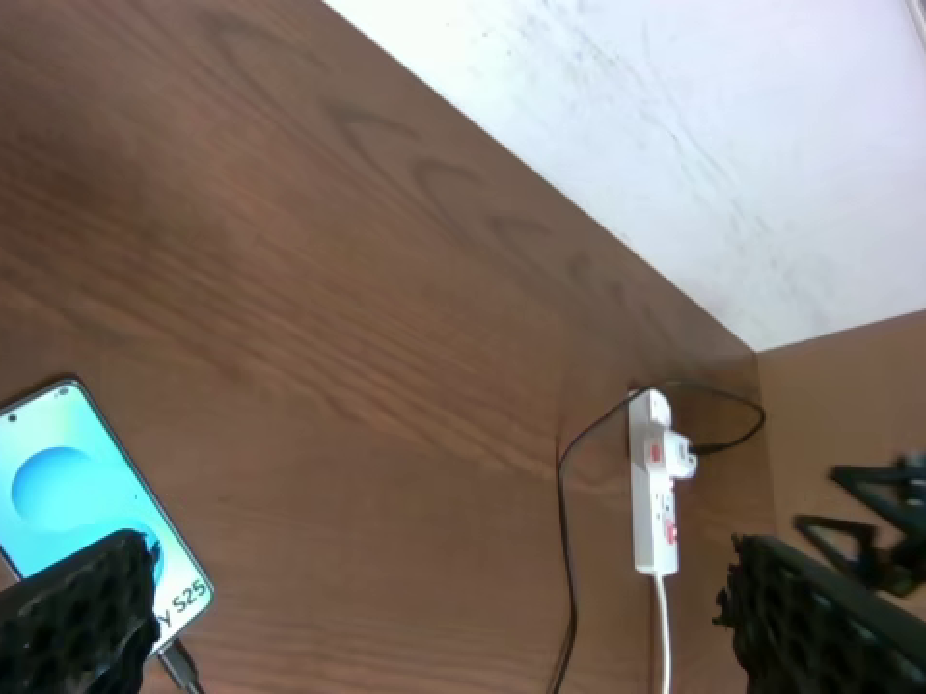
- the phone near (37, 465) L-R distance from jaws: 19.7 cm left.
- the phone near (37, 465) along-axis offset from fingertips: 17.7 cm.
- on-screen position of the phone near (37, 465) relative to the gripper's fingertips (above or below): Above.
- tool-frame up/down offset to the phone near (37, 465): 11.3 cm down.
